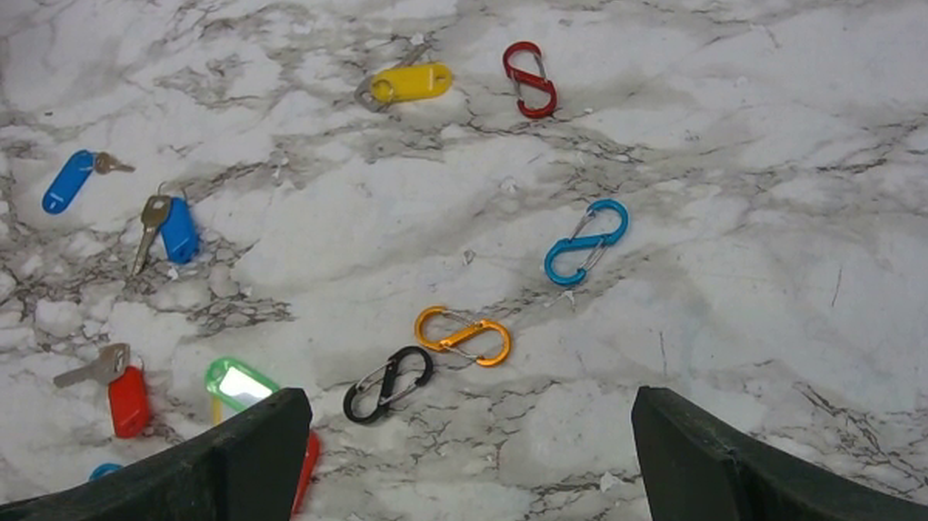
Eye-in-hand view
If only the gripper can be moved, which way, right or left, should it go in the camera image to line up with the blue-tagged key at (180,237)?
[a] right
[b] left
[b]

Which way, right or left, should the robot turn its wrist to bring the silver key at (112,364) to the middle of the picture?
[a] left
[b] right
[a]

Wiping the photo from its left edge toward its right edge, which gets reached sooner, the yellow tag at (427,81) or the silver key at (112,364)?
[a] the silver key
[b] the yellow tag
[a]

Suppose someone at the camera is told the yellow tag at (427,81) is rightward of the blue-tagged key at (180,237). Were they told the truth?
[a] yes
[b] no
[a]

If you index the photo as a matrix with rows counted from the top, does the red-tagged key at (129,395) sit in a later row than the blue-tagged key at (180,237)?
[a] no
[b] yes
[b]

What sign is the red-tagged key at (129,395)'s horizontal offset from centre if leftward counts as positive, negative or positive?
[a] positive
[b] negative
[a]

